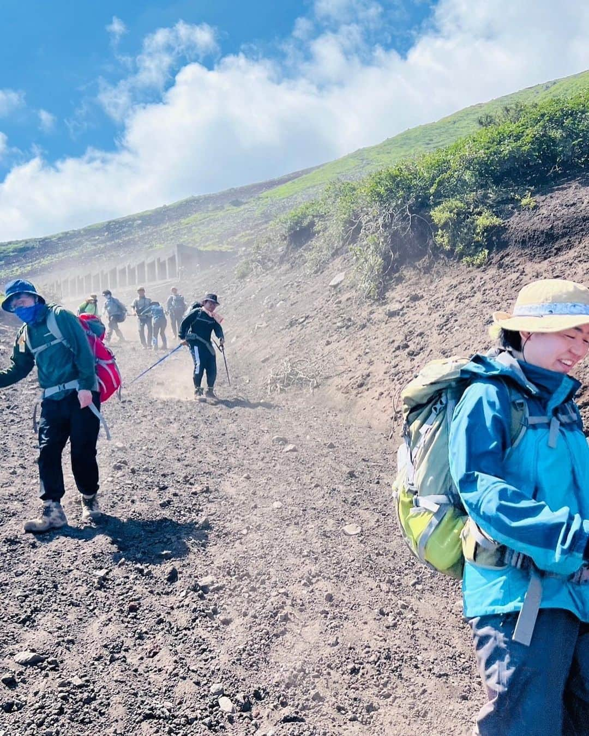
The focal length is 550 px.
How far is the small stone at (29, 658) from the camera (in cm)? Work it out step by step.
Endpoints: (13, 658), (45, 658)
True span ≈ 16.3 cm
Span in the image = 45 − 13 = 32 px
Distance from the camera = focal length × true span / span in the image = 550 × 16.3 / 32 = 280.2 cm
